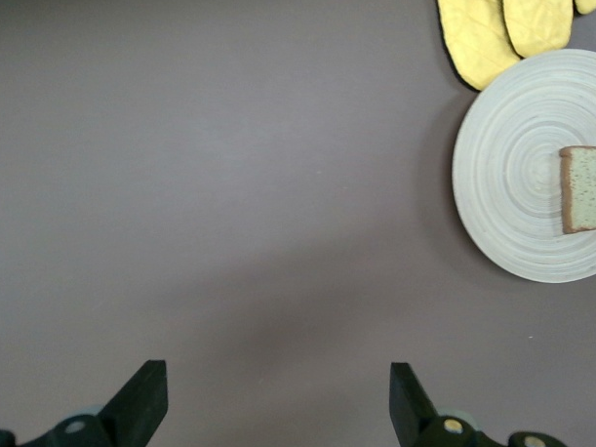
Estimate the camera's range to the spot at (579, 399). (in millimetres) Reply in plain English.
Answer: The camera is separated from the spot at (579, 399) by 544 millimetres.
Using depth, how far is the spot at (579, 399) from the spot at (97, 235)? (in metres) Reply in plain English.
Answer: The real-world distance between the spot at (579, 399) and the spot at (97, 235) is approximately 0.712 metres.
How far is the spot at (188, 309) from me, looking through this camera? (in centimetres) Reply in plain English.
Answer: The spot at (188, 309) has a depth from the camera of 48.5 centimetres.
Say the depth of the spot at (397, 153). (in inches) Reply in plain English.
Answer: The distance from the camera to the spot at (397, 153) is 19.4 inches.
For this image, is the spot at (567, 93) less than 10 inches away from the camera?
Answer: No.
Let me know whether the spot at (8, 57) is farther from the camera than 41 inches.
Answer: No.
